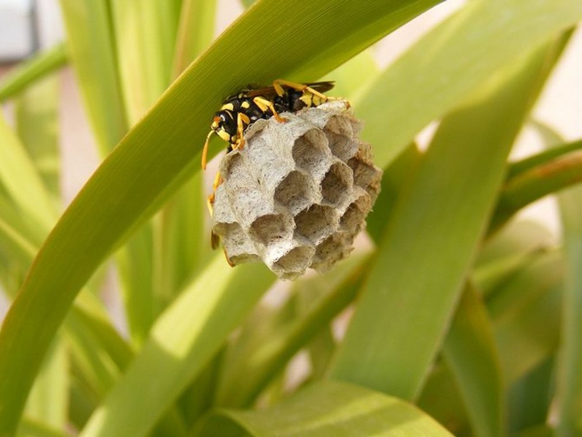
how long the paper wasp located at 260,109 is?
1.9 cm
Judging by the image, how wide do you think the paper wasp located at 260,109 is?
0.5 cm
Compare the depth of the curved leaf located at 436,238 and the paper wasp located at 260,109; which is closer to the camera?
the paper wasp
